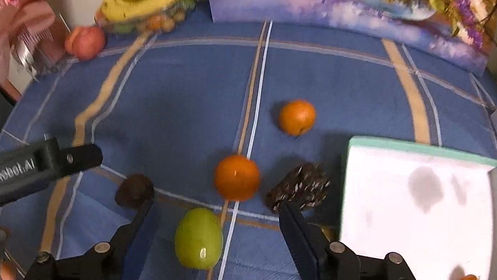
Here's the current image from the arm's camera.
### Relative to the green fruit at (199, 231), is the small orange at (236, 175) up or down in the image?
Up

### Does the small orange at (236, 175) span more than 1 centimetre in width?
Yes

